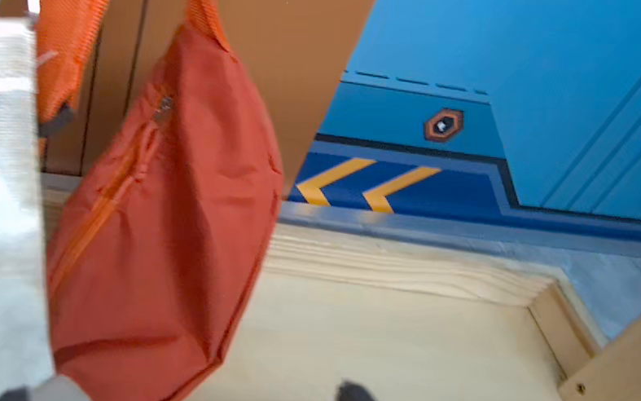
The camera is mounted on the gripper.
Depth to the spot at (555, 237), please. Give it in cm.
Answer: roughly 75.8 cm
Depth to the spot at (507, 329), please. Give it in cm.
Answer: roughly 61.0 cm
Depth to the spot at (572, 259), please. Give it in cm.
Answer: roughly 74.0 cm
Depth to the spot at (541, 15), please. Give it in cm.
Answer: roughly 56.1 cm
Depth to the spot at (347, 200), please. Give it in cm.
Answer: roughly 67.8 cm
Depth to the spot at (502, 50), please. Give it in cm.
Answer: roughly 58.0 cm
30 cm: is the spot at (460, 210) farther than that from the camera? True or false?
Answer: true
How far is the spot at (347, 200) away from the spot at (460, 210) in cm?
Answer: roughly 14.9 cm
